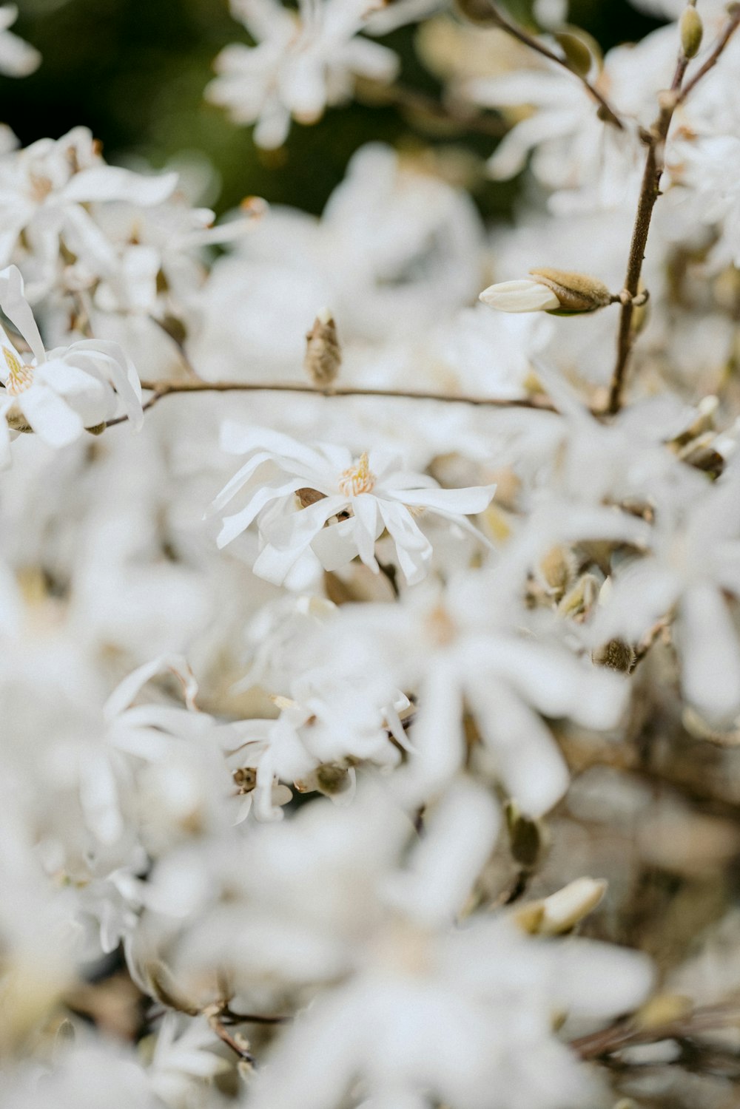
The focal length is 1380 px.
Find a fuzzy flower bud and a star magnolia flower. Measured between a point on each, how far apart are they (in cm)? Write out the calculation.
Fuzzy flower bud: pixel (549, 293), depth ~ 40.0 cm
Star magnolia flower: pixel (334, 497), depth ~ 39.4 cm
Difference across the image ~ 8.6 cm
Depth difference = 40.0 - 39.4 = 0.6 cm
Total distance = sqrt(difference across the image**2 + depth difference**2) = sqrt(8.6**2 + 0.6**2) = 8.6 cm
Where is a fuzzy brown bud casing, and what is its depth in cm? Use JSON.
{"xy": [323, 350], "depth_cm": 44.6}
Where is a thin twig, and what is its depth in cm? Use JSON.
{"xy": [337, 390], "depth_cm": 44.8}
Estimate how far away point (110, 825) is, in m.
0.374
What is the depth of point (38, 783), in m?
0.382
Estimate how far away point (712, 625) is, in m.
0.371
